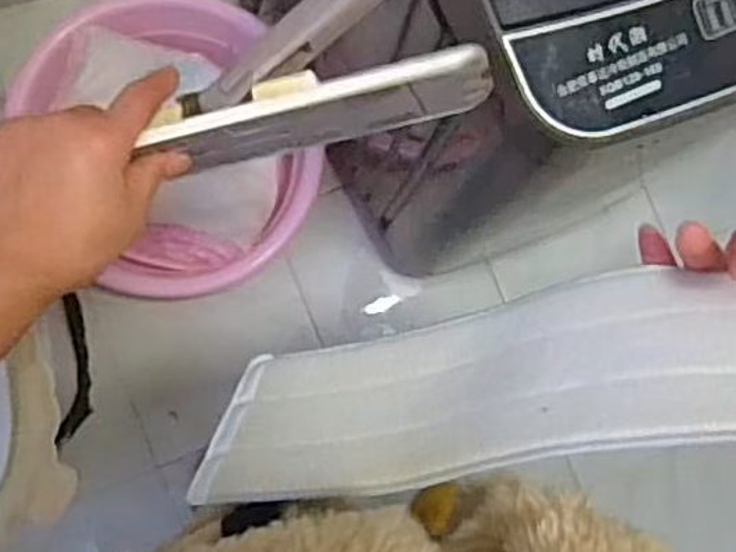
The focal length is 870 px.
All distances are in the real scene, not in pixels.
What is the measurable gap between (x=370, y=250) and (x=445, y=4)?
2.435 ft

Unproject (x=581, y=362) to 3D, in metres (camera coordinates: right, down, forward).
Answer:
(0.099, 0.041, 0.395)

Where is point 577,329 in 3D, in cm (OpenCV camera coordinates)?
(10.1, 2.6, 41.2)

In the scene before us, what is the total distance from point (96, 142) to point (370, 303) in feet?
3.131

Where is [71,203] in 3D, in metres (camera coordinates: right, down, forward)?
(-0.148, -0.035, 0.451)

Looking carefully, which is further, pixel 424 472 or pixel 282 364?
pixel 282 364

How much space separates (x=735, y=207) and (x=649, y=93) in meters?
0.987

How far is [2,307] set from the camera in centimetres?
42.5

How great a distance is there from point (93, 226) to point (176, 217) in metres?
0.816

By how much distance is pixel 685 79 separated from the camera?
61.4 cm

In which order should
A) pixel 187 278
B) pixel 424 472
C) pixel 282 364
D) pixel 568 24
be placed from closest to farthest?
pixel 424 472 < pixel 282 364 < pixel 568 24 < pixel 187 278

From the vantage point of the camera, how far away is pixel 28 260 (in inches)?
17.16

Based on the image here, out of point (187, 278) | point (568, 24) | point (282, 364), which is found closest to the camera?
point (282, 364)

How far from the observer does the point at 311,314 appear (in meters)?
1.365

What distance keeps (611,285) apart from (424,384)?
0.109 meters

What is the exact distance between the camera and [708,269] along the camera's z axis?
40.0 centimetres

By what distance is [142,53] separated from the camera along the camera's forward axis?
4.110 ft

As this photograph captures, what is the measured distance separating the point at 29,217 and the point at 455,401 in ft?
0.750

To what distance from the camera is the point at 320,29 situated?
530 mm

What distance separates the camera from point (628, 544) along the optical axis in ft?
1.029

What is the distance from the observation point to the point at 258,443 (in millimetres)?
497

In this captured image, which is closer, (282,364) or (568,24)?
(282,364)
